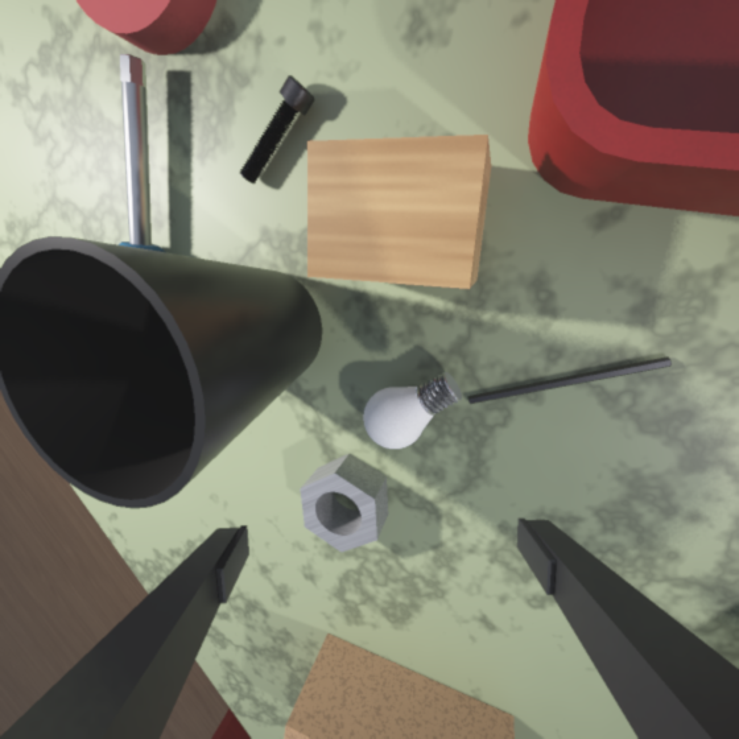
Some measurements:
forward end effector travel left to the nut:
4 inches.
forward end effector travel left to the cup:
2 inches.
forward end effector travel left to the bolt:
3 inches.
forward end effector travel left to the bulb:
2 inches.
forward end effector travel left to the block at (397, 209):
1 inch.
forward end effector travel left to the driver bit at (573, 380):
2 inches.
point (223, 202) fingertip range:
6 inches.
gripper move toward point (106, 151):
Left: 5 inches; up: 5 inches; forward: 4 inches.
